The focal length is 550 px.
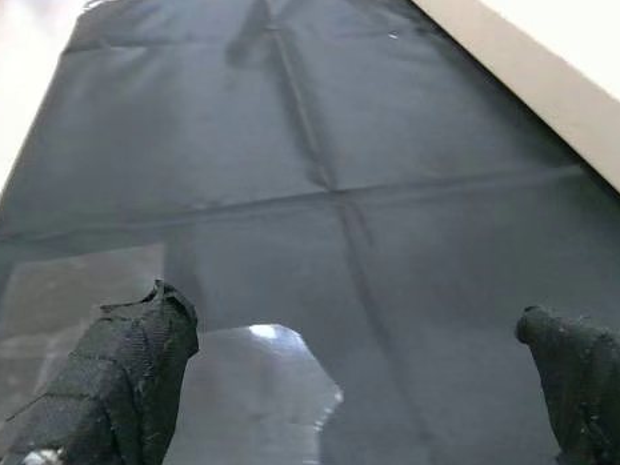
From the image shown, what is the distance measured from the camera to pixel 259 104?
1.064 ft

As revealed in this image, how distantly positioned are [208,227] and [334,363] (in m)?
0.090

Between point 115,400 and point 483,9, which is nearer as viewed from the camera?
point 115,400

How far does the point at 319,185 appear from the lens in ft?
0.846

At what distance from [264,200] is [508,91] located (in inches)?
7.08

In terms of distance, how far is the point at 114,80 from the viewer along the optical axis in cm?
35.5

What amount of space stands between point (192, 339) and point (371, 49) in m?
0.327

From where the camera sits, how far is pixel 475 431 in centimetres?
15.7

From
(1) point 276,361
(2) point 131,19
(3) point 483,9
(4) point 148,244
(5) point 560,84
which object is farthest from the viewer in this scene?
(2) point 131,19

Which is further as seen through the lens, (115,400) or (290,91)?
(290,91)

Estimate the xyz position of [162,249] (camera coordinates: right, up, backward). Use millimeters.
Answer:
(-61, -7, -227)

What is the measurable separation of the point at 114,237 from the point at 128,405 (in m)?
0.174

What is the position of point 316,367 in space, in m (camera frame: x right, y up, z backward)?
(0.002, -0.045, -0.178)

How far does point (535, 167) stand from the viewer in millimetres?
263

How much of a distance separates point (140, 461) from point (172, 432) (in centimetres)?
1.3

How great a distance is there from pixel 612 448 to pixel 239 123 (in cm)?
26.4

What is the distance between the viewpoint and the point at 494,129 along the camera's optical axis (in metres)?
0.293

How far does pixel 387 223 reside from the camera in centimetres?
23.5

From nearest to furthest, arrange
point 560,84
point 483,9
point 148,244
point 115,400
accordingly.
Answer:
point 115,400, point 148,244, point 560,84, point 483,9

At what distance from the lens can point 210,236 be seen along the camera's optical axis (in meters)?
0.232

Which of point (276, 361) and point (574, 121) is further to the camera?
point (574, 121)

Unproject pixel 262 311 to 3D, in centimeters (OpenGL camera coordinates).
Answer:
(-1.7, -2.9, -19.8)

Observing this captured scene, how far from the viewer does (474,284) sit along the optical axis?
20.4cm
